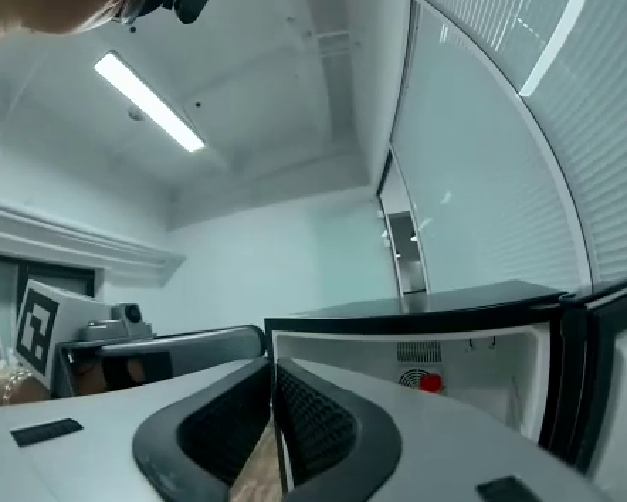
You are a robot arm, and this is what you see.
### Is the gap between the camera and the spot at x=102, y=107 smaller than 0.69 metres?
No.

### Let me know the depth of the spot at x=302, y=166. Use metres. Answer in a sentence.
Along the camera's viewing axis, the spot at x=302, y=166 is 2.60 metres out.

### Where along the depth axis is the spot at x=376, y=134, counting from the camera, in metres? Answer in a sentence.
The range from the camera to the spot at x=376, y=134 is 1.78 metres.

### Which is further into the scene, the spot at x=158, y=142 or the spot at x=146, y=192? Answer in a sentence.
From the camera's viewpoint, the farther of the spot at x=158, y=142 and the spot at x=146, y=192 is the spot at x=146, y=192.

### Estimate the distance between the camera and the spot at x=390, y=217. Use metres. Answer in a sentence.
The camera is separated from the spot at x=390, y=217 by 2.18 metres.

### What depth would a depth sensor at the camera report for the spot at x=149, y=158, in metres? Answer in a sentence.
The spot at x=149, y=158 has a depth from the camera of 2.07 metres.

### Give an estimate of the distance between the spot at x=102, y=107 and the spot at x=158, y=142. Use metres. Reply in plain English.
Straight-line distance, the spot at x=102, y=107 to the spot at x=158, y=142: 0.75 metres.

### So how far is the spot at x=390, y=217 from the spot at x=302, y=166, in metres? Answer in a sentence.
The Euclidean distance from the spot at x=390, y=217 to the spot at x=302, y=166 measures 1.24 metres.

